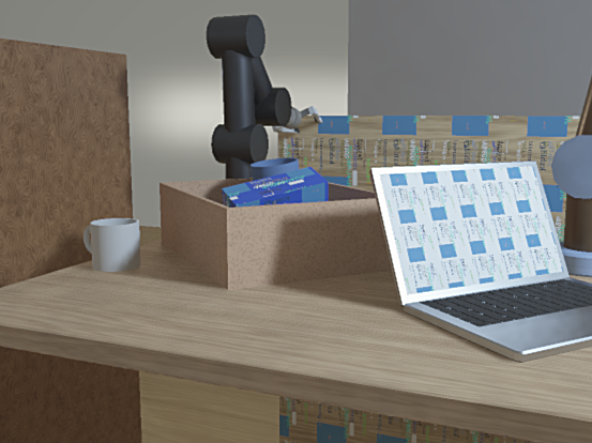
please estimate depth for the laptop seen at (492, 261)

Approximately 93.2 cm.

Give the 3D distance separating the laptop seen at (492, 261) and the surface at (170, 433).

About 184.7 cm apart.

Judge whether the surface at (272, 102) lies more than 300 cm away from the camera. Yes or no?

no

